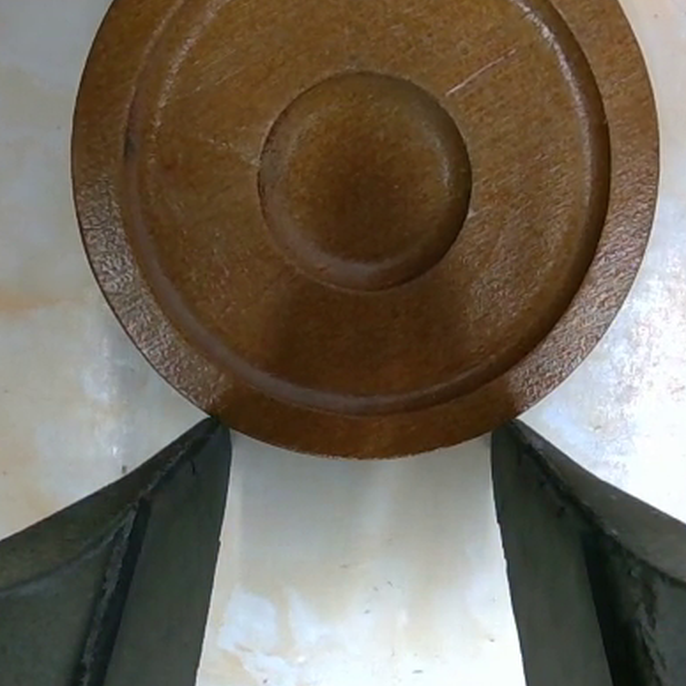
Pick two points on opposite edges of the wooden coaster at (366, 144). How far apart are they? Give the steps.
Real size ≈ 10.9 cm
Opposite edges: (75, 190), (655, 190)
Size in the image = 655 - 75 = 580 px
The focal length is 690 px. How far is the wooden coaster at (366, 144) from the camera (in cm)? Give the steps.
Depth = focal length * real size / size in the image = 690 * 10.9 / 580 = 13.0 cm
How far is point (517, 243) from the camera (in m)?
0.13
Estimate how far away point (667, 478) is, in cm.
15.3
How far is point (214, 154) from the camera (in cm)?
13.0
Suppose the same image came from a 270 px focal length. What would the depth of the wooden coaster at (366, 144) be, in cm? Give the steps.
Depth = focal length * real size / size in the image = 270 * 10.9 / 580 = 5.1 cm
